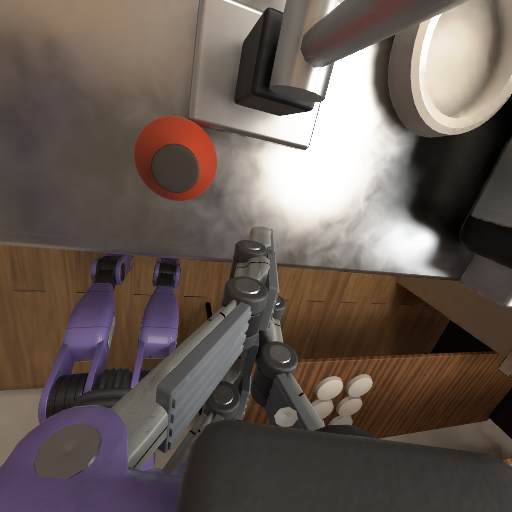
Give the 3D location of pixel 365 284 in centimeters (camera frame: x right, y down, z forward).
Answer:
(80.2, 20.9, 190.7)

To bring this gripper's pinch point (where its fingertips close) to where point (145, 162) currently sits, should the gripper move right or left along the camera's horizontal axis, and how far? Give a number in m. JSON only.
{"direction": "left", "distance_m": 0.102}

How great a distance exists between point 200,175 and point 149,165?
4.7 cm

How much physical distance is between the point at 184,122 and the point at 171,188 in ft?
0.261

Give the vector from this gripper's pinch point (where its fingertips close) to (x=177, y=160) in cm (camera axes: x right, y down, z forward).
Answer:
(-6.1, -9.9, 5.6)

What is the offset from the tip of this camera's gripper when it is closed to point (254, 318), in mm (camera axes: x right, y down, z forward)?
(1, -3, -68)

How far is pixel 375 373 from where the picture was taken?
1.345 meters

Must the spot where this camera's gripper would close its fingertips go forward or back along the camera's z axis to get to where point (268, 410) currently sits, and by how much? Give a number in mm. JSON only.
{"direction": "back", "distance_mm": 57}

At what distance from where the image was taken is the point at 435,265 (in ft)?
2.148

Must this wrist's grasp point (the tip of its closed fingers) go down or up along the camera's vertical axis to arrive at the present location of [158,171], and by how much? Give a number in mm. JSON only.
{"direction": "up", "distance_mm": 91}

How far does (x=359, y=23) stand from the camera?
14.1cm

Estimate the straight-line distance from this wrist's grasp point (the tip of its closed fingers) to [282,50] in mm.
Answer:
201

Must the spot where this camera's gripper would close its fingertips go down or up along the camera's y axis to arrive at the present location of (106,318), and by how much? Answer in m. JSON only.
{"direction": "down", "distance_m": 0.150}

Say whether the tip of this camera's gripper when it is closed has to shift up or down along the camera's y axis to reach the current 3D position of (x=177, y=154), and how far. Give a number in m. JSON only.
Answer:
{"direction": "up", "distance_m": 0.104}

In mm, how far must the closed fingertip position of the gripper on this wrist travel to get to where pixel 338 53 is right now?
169

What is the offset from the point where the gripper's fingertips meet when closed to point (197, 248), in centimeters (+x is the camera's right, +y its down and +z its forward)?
(-10.6, -3.7, 32.5)

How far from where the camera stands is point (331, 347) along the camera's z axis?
6.916ft

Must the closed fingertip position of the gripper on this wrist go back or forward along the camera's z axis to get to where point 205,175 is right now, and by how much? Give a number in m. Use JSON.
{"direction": "forward", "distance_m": 0.112}

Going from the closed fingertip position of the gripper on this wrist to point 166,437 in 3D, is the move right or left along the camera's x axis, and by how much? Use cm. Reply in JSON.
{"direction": "left", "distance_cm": 1.7}
